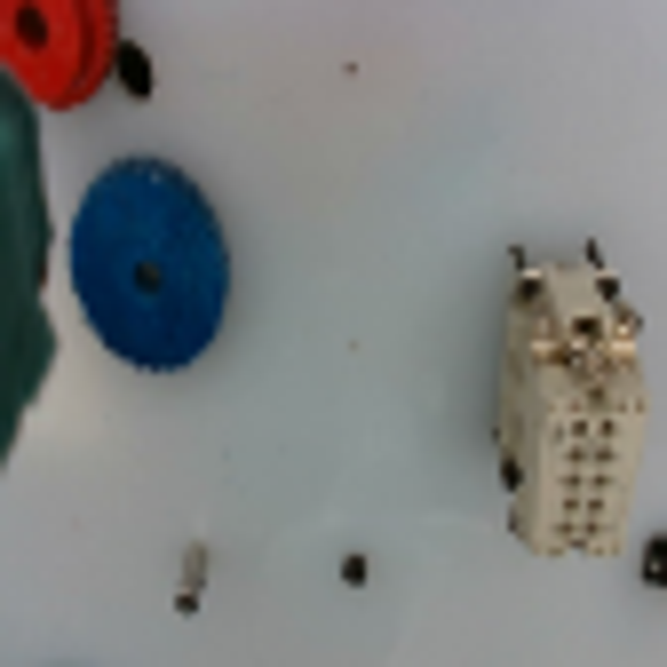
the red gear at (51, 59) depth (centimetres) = 27.6
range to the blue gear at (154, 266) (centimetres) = 31.2
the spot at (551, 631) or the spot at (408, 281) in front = spot at (408, 281)
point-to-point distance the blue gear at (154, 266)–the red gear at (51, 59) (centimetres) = 12.1
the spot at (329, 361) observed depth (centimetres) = 32.7
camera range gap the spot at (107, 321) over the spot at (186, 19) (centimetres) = 6.0
